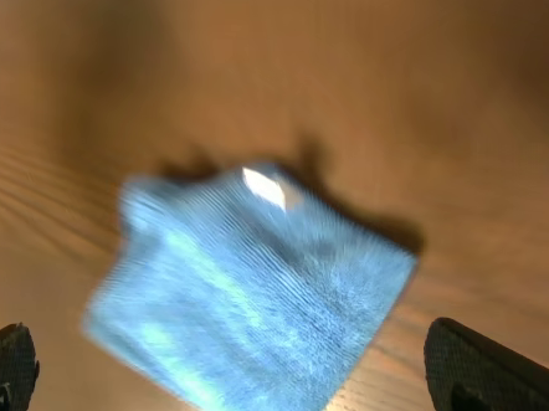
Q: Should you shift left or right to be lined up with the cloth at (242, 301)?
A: Right
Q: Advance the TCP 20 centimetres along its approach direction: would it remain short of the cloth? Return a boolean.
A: False
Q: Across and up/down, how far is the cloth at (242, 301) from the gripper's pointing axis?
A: Right by 1.1 centimetres and down by 6.5 centimetres
